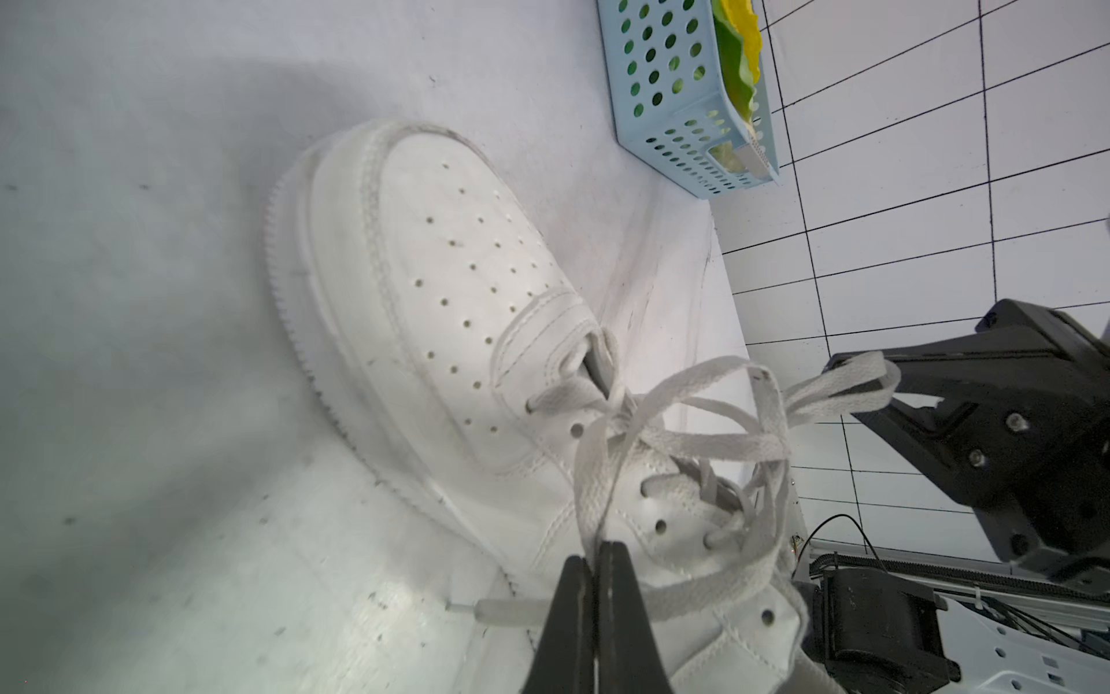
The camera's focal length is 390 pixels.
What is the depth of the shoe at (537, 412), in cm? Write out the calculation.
Real size ≈ 15.8 cm
Opposite edges: (270, 274), (785, 541)
Apparent size = √((785 - 270)² + (541 - 274)²) = 580 px
Depth = focal length · real size / apparent size = 390 · 15.8 / 580 = 10.6 cm
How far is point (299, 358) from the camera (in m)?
0.11
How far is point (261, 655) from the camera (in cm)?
10.3
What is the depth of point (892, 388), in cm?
14.6
